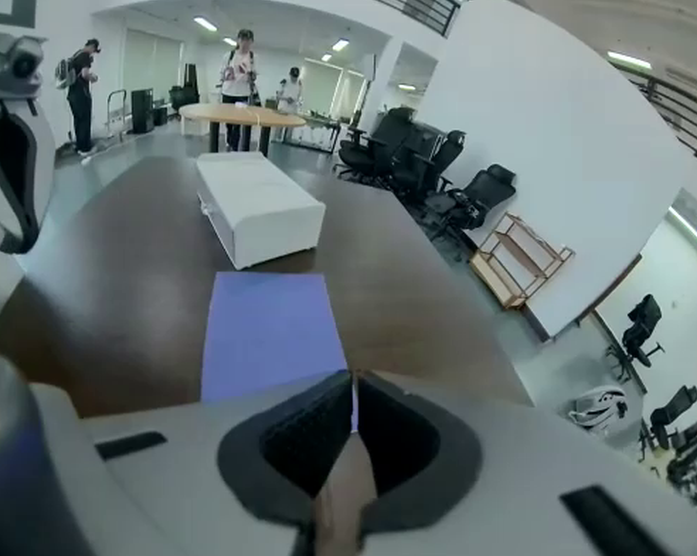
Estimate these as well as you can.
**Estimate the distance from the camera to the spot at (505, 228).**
Looks like 2.02 m.

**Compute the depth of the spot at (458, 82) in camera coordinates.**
2.38 m or so.

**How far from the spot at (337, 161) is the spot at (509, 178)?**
I'd say 2.79 m.

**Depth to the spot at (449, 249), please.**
The depth is 2.33 m.

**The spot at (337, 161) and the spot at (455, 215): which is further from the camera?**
The spot at (337, 161) is farther.

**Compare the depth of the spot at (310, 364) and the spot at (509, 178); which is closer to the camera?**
I'd say the spot at (310, 364).

